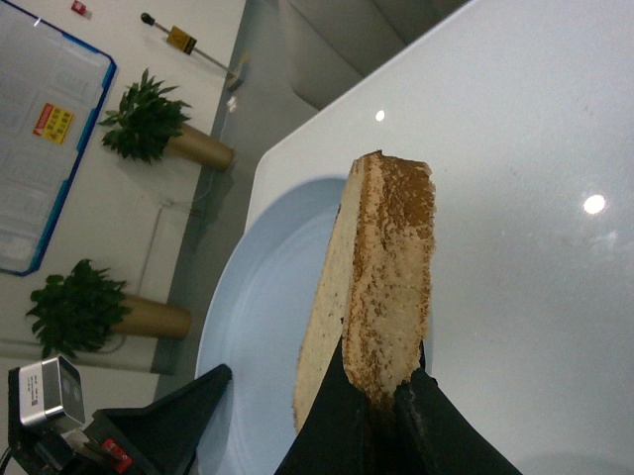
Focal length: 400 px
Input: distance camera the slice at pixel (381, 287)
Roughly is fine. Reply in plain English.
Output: The slice at pixel (381, 287) has a depth from the camera of 8 cm.
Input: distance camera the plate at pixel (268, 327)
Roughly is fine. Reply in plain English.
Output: The plate at pixel (268, 327) has a depth from the camera of 27 cm.
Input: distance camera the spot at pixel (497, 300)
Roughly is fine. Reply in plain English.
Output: The spot at pixel (497, 300) has a depth from the camera of 40 cm.
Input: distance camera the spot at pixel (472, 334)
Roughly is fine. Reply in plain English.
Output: The spot at pixel (472, 334) has a depth from the camera of 41 cm.
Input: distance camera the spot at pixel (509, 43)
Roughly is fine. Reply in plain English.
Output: The spot at pixel (509, 43) has a depth from the camera of 48 cm.
